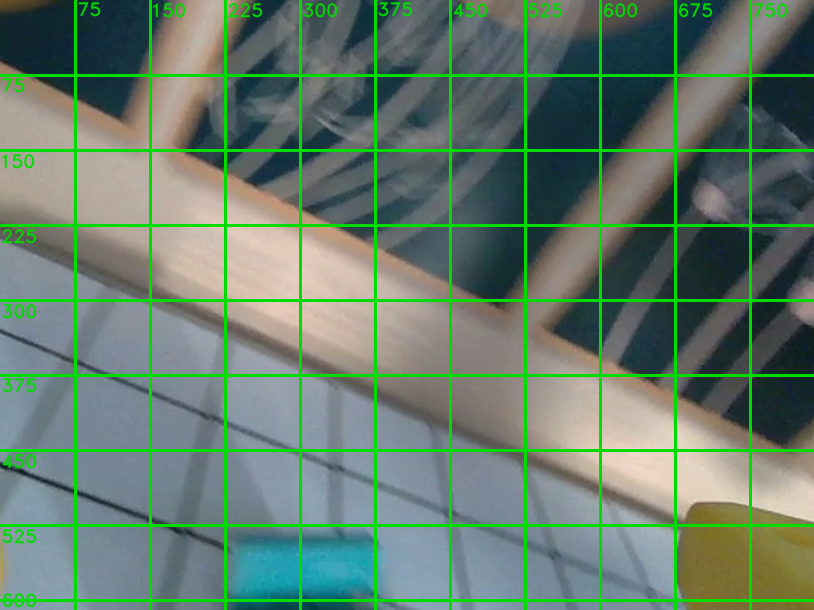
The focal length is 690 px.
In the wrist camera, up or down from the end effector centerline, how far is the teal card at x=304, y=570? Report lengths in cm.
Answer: 20 cm down
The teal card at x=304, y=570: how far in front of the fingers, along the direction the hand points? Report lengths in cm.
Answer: 16 cm
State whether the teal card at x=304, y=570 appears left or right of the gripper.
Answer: left
